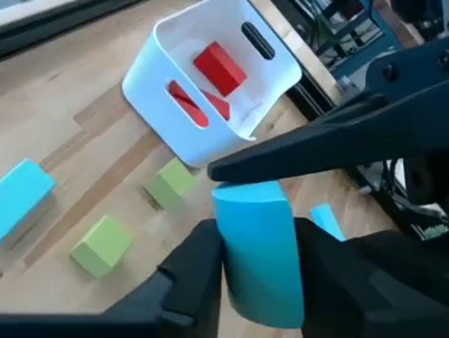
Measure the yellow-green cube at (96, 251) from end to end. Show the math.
Real size ≈ 4.0 cm
Edge pixels: (83, 266), (122, 226)
Apparent size = √((122 - 83)² + (266 - 226)²) = 56 px
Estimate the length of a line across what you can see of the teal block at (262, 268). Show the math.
Real size ≈ 3.3 cm
Edge pixels: (249, 184), (271, 327)
Apparent size = √((271 - 249)² + (327 - 184)²) = 145 px
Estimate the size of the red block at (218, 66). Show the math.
Real size ≈ 5.8 cm
Edge pixels: (203, 50), (236, 87)
Apparent size = √((236 - 203)² + (87 - 50)²) = 50 px
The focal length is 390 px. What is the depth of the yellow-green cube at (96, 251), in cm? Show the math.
Distance from the camera = focal length · real size / apparent size = 390 · 4.0 / 56 = 27.9 cm
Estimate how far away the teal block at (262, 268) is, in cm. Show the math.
Distance from the camera = focal length · real size / apparent size = 390 · 3.3 / 145 = 8.9 cm
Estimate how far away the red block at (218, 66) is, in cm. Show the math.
Distance from the camera = focal length · real size / apparent size = 390 · 5.8 / 50 = 45.2 cm
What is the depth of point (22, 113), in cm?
30.8
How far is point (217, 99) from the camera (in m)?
0.46
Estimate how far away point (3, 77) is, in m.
0.31
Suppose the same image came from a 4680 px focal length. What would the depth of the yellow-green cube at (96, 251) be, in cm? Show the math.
Distance from the camera = focal length · real size / apparent size = 4680 · 4.0 / 56 = 334.3 cm
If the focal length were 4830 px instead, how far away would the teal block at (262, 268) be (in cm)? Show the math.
Distance from the camera = focal length · real size / apparent size = 4830 · 3.3 / 145 = 109.9 cm
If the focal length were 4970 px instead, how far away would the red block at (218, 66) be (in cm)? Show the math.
Distance from the camera = focal length · real size / apparent size = 4970 · 5.8 / 50 = 576.5 cm
